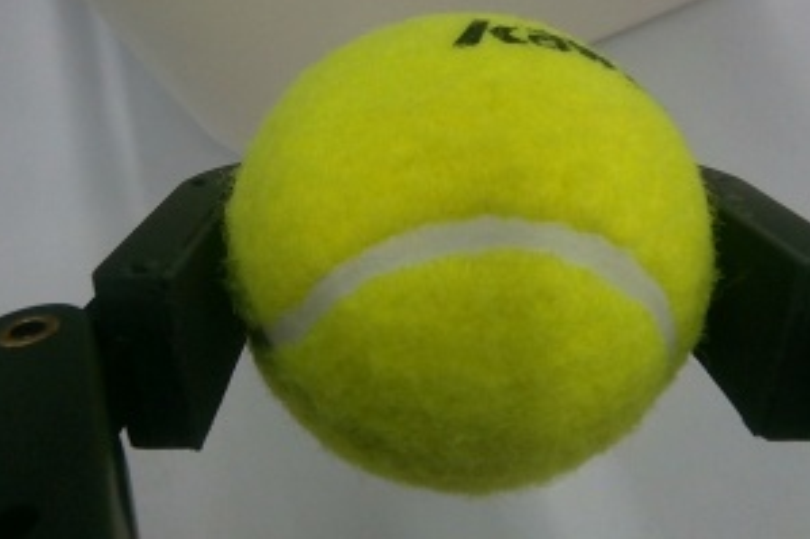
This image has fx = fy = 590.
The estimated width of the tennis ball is 6cm.
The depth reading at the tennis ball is 6cm.
